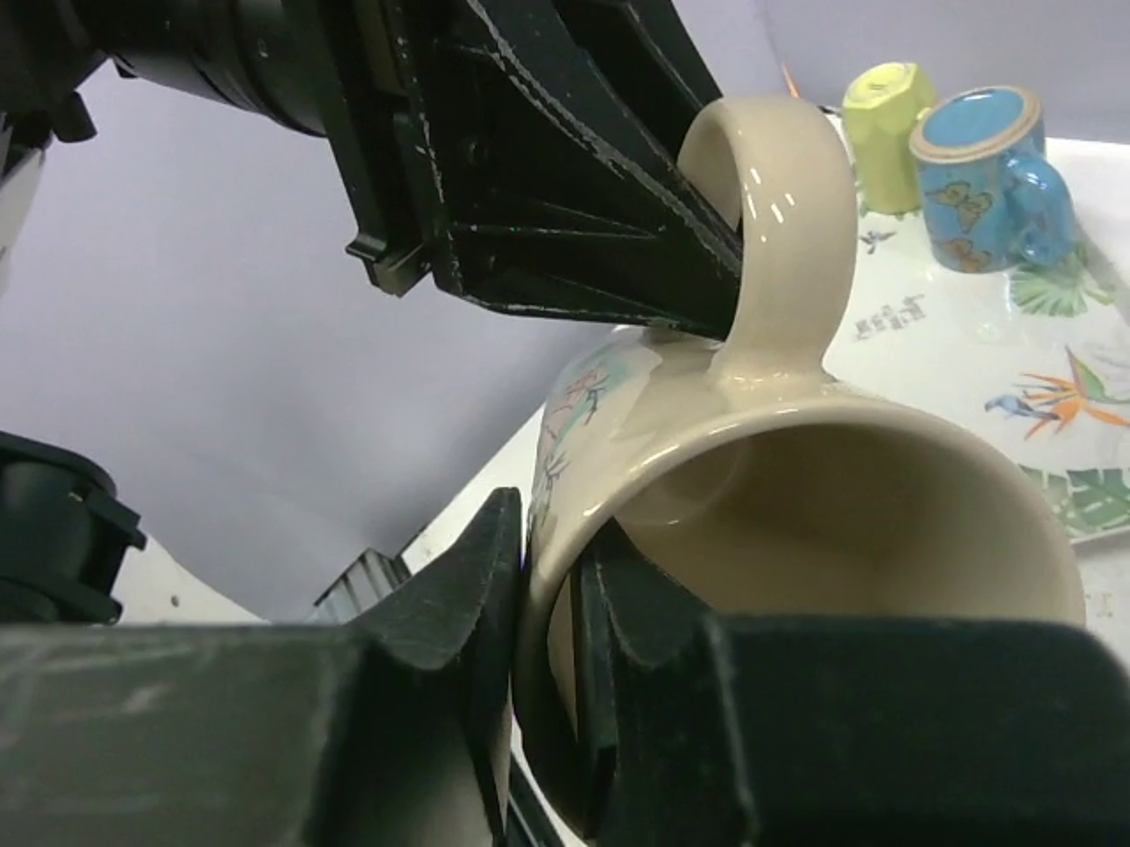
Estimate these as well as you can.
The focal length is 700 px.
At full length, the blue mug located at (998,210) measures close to 13.4 centimetres.
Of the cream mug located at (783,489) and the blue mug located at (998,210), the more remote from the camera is the blue mug.
